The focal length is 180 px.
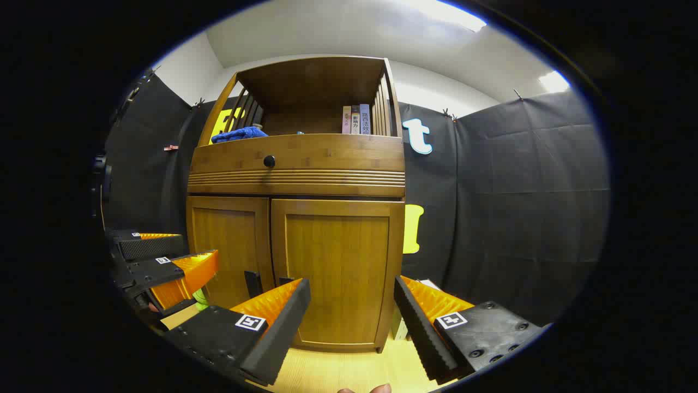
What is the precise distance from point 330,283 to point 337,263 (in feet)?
0.186

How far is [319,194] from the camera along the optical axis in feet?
1.123

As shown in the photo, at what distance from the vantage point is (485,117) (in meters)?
0.797

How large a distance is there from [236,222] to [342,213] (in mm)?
241

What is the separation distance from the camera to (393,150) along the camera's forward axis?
1.186ft

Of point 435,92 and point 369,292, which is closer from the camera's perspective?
point 369,292

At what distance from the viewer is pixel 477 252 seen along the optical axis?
2.630 ft

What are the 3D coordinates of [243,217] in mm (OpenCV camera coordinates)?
(-234, 42, 332)

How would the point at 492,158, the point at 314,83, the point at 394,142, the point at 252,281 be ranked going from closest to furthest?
the point at 252,281
the point at 394,142
the point at 314,83
the point at 492,158

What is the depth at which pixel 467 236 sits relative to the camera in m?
0.904

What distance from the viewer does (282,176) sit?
1.114 feet

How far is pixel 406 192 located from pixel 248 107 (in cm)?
96.9

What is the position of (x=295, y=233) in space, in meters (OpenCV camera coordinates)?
(-0.110, 0.075, 0.336)

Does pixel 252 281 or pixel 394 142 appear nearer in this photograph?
pixel 252 281

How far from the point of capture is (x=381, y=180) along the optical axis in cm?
35.3

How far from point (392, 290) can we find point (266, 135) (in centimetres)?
55.6

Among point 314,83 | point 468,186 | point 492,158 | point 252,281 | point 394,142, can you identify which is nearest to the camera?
point 252,281

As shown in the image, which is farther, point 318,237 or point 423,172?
point 423,172

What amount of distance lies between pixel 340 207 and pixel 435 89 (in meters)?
1.629

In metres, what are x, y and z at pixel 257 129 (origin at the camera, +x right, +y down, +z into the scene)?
(-0.253, -0.220, 0.394)

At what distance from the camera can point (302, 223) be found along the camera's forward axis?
13.27 inches

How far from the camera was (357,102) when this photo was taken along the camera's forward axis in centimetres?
72.9

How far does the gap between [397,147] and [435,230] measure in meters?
0.837
